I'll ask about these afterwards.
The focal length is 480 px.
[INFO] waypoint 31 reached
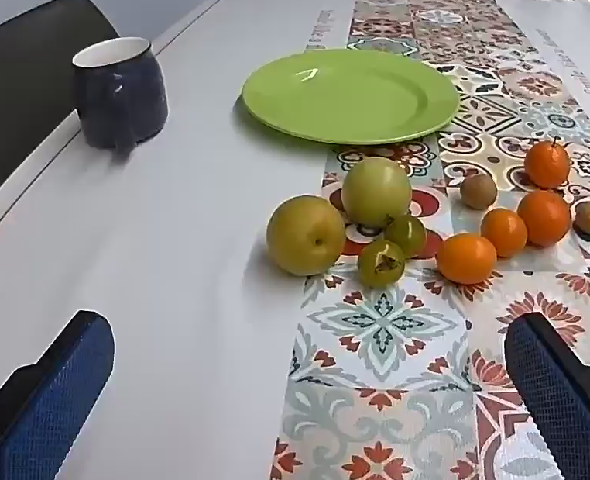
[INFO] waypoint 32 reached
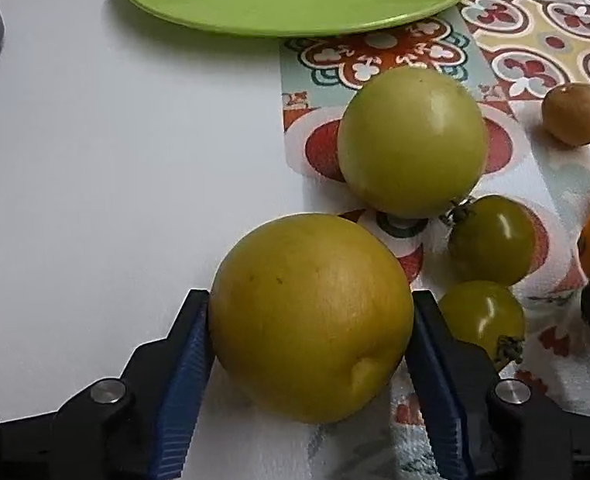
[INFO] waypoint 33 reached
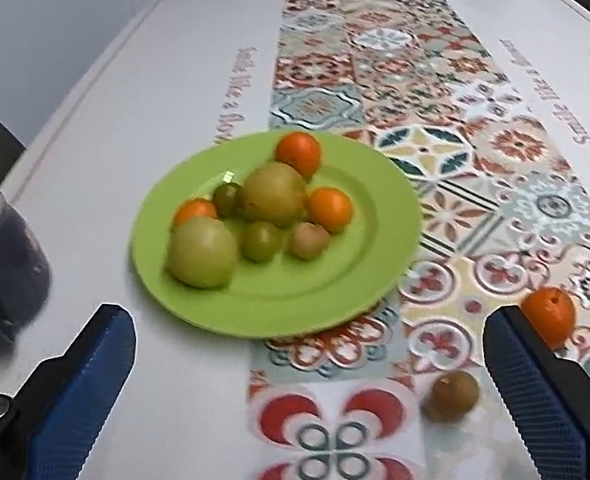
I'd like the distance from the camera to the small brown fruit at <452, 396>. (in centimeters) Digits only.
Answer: 24.1
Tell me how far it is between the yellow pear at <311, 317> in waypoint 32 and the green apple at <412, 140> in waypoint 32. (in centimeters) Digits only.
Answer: 6.5
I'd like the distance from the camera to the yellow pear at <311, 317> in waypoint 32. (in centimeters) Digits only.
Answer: 9.3
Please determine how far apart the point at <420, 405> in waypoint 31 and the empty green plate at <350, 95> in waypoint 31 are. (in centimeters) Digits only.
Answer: 34.5
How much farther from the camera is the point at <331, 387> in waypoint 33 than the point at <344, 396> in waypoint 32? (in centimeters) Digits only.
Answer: 18.0
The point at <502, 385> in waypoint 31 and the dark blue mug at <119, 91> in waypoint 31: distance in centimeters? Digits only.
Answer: 35.5
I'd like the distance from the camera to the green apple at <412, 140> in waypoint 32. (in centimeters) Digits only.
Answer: 13.1
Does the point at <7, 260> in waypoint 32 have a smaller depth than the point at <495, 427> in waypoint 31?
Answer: Yes
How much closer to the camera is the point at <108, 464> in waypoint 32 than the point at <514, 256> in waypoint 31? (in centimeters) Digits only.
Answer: 24.1
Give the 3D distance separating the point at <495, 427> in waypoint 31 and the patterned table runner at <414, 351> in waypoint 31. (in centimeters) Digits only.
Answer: 6.4
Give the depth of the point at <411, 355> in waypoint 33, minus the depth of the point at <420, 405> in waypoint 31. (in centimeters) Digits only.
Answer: 5.6
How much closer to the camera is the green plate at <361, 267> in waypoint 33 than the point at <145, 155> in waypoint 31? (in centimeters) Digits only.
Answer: 9.3
